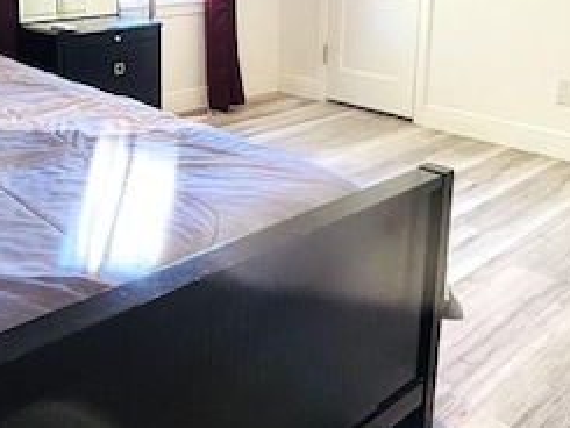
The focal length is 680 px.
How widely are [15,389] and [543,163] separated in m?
3.24

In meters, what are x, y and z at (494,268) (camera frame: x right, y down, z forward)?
(0.66, 0.16, 2.50)

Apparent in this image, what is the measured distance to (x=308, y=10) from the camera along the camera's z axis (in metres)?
4.47

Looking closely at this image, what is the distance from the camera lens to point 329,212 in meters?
1.20

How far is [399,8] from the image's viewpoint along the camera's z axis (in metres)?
4.08

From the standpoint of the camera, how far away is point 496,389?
6.26ft

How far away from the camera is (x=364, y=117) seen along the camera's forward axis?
4285mm

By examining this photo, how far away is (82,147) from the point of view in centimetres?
147

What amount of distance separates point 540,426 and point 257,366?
0.92m

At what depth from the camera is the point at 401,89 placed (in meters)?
4.21

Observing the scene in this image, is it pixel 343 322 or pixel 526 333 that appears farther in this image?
pixel 526 333

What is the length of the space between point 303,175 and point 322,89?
10.8ft

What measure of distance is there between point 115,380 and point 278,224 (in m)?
0.39

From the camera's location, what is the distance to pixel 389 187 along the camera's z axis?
136 centimetres

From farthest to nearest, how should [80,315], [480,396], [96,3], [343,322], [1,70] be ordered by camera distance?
1. [96,3]
2. [1,70]
3. [480,396]
4. [343,322]
5. [80,315]

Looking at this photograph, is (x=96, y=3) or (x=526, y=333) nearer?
(x=526, y=333)

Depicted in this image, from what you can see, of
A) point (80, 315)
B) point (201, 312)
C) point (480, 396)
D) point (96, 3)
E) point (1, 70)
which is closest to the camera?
point (80, 315)

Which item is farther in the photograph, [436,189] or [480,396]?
[480,396]

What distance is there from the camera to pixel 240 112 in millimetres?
4254

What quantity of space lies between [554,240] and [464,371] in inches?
38.9

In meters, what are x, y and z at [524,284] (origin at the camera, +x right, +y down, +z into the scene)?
(0.73, 0.20, 2.42)

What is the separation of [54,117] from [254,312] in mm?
897

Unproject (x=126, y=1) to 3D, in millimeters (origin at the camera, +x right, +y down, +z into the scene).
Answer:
(-900, -1217, 3669)
